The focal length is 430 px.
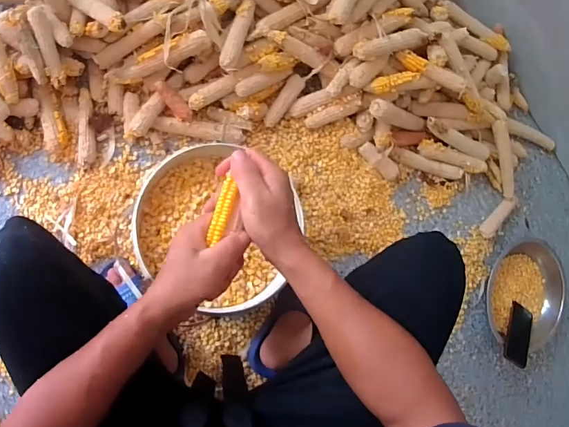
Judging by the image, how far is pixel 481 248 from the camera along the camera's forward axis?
3.248 ft

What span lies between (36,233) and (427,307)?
17.44 inches

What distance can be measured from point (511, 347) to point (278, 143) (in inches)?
28.68

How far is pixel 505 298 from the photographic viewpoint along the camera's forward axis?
96.8 centimetres

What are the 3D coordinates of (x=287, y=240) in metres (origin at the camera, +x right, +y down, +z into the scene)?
(0.003, 0.028, 0.434)

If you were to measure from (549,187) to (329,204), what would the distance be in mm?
739

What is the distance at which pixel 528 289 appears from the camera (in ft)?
3.22

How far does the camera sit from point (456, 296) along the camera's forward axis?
46.1 cm

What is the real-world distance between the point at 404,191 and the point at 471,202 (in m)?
0.20

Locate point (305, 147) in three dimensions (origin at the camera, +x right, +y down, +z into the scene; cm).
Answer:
(4.5, -14.1, 91.3)

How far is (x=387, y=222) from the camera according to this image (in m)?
0.93

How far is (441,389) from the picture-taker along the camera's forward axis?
0.36m

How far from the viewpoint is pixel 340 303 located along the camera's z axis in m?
0.42

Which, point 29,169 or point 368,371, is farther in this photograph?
point 29,169

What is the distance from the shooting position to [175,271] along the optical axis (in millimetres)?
405

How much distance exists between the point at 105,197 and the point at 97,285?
0.37m

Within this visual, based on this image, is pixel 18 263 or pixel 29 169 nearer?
pixel 18 263

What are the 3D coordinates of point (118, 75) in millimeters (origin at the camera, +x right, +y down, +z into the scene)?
(-328, -281, 780)

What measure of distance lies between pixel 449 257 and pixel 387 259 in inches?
2.97

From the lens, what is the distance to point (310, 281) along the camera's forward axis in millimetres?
429
